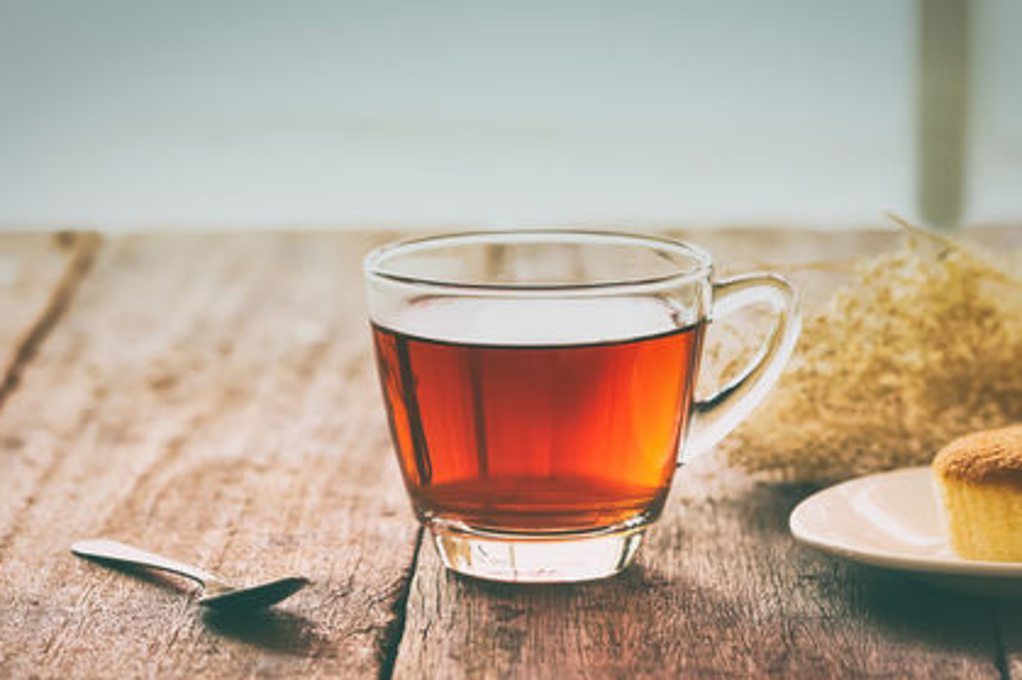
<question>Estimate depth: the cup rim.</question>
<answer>It's about 524 mm away.</answer>
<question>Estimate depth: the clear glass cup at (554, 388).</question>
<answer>It's about 472 mm away.</answer>
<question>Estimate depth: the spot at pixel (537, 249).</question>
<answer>It's about 529 mm away.</answer>
